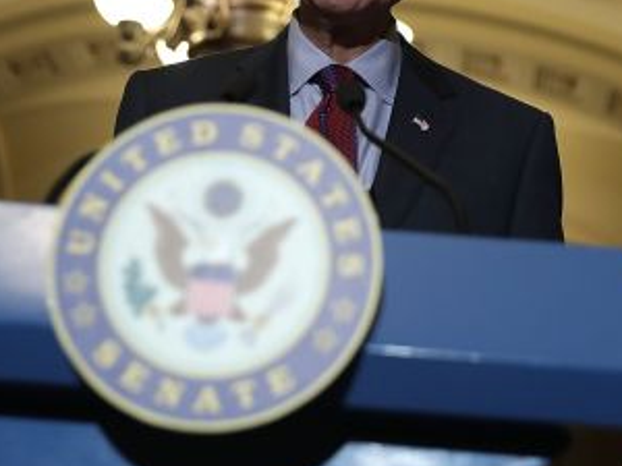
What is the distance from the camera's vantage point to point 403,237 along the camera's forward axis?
45.8 inches

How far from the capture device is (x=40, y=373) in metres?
1.13

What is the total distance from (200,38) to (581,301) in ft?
16.9

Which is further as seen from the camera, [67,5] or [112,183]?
[67,5]

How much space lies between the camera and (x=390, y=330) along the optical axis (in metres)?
1.12

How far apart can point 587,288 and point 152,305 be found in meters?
0.30

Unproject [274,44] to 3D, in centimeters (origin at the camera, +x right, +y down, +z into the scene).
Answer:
(-4, -22, 199)

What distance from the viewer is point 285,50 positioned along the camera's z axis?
6.48 feet

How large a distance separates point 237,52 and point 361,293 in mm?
987

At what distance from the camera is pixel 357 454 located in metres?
1.18

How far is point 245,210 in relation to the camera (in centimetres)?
111

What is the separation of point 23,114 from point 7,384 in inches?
398

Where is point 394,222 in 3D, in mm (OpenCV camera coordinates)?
(85, -10, 1717)

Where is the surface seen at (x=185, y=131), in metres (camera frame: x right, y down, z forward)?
(-0.08, -0.07, 1.12)

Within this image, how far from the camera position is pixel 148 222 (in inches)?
43.7

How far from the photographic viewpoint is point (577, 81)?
9716 mm

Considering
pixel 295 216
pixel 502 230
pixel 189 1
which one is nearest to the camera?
pixel 295 216

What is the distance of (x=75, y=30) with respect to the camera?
32.1 feet

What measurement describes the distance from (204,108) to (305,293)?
5.6 inches

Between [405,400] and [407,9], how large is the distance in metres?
8.44

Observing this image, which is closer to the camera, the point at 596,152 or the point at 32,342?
the point at 32,342

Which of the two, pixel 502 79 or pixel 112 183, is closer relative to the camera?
pixel 112 183

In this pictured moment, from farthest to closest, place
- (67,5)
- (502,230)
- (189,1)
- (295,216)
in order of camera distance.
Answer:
(67,5) > (189,1) > (502,230) > (295,216)
